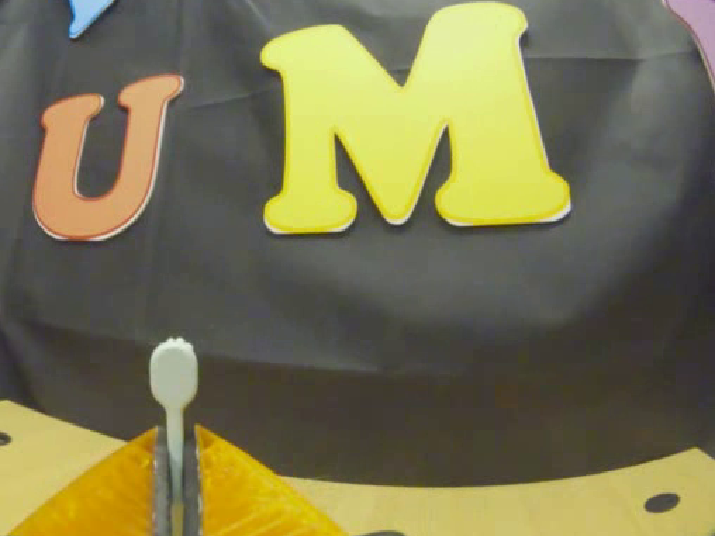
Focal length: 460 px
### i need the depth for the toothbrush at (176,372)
roughly 12.7 centimeters

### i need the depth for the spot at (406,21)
roughly 50.9 centimeters

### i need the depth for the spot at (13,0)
roughly 74.2 centimeters

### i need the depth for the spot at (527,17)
roughly 46.4 centimeters

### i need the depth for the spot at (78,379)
roughly 55.1 centimeters

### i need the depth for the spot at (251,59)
roughly 55.8 centimeters

